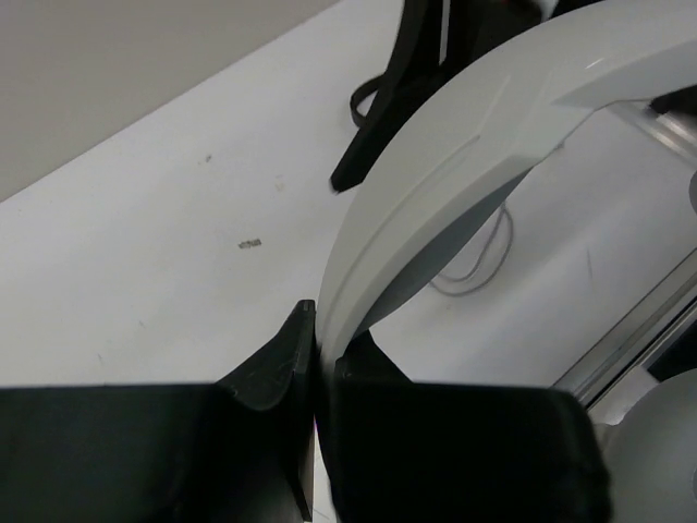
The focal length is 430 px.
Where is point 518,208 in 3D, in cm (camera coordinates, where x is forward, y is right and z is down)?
(58.8, 23.5, -7.8)

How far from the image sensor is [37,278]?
0.59 m

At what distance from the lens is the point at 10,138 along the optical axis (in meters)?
0.59

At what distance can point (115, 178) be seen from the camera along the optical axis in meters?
0.65

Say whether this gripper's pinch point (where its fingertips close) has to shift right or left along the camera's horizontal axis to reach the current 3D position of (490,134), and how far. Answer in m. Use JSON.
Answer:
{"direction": "right", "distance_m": 0.033}

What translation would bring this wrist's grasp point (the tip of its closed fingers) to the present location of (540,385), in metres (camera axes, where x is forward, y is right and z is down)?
(0.346, 0.230, 0.123)

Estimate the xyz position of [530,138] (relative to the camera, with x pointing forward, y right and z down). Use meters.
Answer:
(0.078, 0.033, -0.023)

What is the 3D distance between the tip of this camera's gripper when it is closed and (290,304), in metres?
0.41

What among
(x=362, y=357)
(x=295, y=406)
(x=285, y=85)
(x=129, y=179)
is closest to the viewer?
(x=295, y=406)

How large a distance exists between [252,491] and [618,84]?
0.09 metres

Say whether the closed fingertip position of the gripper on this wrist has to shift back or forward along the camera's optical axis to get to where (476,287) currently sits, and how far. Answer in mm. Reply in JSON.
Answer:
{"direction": "forward", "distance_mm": 397}

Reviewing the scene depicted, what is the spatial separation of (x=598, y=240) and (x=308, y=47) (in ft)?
1.82

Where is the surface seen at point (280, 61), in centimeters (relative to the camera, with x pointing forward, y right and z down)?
(72.6, -11.6, -34.8)

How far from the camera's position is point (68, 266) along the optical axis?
593mm

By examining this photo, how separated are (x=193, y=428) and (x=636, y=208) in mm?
684

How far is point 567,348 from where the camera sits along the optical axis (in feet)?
1.67

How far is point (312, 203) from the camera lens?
0.61 metres

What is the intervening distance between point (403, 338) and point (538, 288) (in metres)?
0.18

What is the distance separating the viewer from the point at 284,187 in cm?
62.4

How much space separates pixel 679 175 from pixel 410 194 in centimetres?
68.9

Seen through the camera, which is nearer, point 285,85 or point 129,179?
point 129,179

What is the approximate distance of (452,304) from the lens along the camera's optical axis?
1.770 ft

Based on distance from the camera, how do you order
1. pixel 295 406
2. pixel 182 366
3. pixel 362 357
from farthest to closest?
pixel 182 366
pixel 362 357
pixel 295 406

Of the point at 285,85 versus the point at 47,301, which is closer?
the point at 47,301

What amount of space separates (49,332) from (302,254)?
34.6 centimetres

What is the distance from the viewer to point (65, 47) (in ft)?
1.80

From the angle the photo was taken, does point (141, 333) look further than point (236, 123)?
No
